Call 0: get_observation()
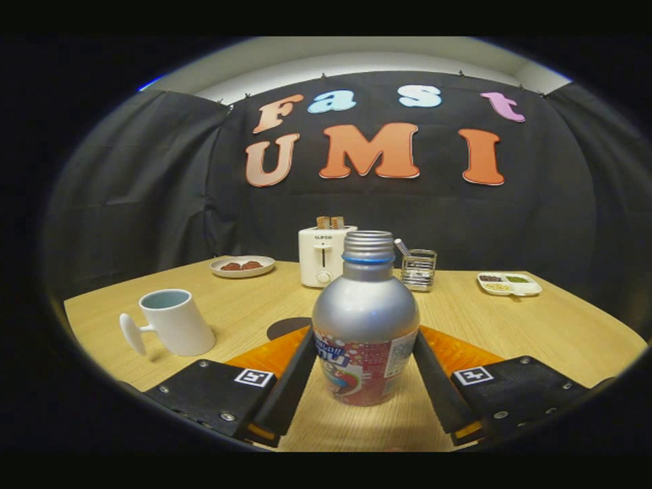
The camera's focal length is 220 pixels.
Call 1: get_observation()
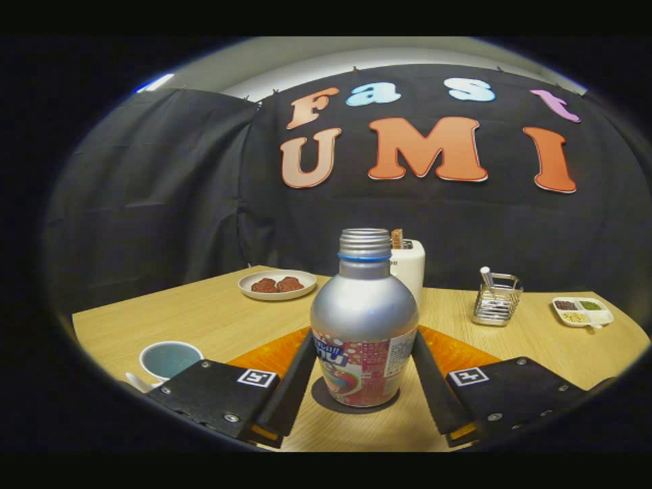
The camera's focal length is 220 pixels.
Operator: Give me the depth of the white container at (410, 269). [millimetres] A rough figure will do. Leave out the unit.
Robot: 389
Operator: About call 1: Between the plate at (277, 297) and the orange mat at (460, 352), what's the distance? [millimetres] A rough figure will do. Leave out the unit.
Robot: 513
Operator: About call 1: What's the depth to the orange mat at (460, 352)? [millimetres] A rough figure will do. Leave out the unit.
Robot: 88
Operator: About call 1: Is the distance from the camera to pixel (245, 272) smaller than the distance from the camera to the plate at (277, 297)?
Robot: No
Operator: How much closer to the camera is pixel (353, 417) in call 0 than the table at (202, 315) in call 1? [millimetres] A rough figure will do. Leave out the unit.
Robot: 298
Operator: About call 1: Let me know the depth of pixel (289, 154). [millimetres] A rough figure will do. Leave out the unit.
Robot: 927
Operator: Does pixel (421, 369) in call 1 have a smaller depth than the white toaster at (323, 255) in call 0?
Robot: Yes
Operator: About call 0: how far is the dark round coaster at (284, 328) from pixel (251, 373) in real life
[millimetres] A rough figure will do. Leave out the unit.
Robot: 303
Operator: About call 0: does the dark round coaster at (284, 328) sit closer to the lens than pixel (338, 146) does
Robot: Yes
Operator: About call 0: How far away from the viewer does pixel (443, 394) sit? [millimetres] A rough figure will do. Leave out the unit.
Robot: 67
